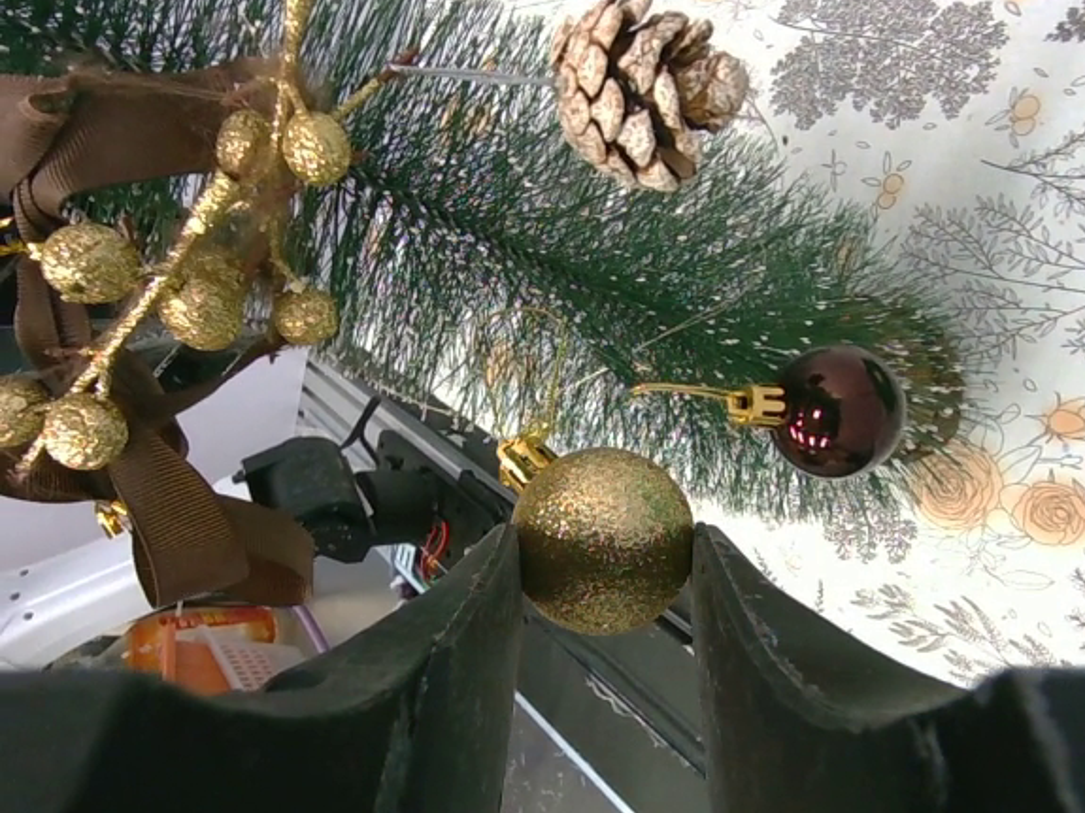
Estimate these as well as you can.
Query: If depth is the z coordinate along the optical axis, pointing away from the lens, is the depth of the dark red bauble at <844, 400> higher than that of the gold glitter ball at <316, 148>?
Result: yes
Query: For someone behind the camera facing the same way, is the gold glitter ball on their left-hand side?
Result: yes
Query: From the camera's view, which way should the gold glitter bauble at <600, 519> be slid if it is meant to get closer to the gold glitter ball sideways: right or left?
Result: left
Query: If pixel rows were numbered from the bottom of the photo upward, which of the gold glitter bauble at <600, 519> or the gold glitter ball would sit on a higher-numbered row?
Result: the gold glitter ball
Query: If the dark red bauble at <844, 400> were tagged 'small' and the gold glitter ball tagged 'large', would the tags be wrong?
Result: yes
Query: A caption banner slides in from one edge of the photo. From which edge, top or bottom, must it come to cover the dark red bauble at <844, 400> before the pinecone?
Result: bottom
